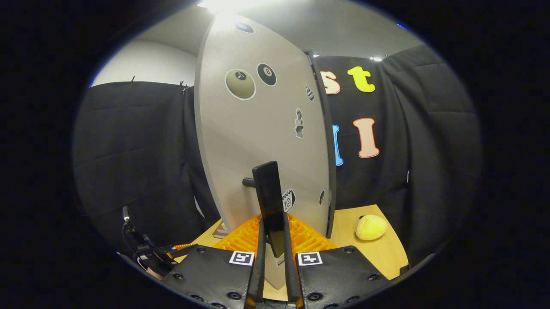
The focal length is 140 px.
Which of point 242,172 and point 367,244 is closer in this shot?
point 242,172

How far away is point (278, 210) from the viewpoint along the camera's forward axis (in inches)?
4.88

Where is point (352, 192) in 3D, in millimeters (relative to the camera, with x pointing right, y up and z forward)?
(577, -298, 881)

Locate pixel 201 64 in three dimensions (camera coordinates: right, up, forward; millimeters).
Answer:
(-73, 104, 89)

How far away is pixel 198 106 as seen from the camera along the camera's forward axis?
0.10 m

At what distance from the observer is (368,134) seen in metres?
0.80

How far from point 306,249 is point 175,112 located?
1.38 metres

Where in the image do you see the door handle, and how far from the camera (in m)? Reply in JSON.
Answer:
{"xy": [268, 201], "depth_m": 0.115}

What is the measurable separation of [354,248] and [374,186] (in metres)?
1.06

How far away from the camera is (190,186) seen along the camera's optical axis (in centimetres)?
95.8

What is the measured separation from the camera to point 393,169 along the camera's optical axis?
2.437 feet

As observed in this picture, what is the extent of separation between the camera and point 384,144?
2.519ft

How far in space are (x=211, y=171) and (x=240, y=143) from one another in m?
0.04

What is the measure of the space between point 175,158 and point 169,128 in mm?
322

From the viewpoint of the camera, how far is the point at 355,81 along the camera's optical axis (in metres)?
0.76

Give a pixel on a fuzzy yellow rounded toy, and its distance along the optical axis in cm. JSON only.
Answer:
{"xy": [370, 227], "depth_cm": 45.8}

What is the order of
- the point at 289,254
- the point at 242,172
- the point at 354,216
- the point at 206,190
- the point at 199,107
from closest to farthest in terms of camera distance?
the point at 289,254 < the point at 199,107 < the point at 242,172 < the point at 354,216 < the point at 206,190

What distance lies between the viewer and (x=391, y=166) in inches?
29.50

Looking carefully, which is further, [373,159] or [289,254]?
[373,159]
